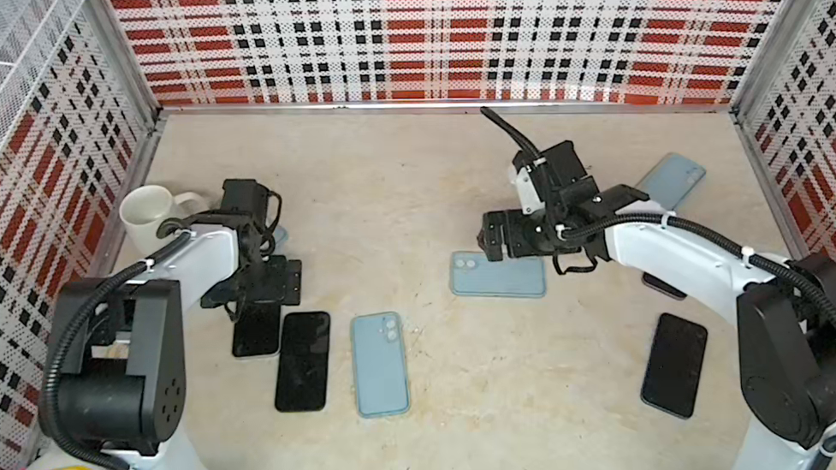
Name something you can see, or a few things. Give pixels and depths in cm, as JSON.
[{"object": "black phone", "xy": [305, 336], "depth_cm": 92.9}]
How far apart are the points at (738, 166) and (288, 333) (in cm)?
84.3
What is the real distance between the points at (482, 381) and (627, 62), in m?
0.682
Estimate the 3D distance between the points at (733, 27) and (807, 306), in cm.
74.6
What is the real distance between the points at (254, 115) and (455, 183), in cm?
44.8
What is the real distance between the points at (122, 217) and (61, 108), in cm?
20.1
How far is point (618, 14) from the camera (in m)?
1.126
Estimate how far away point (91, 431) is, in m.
0.477
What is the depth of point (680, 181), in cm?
112.1
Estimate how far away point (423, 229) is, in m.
1.073
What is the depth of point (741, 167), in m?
1.149
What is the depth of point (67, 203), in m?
1.005
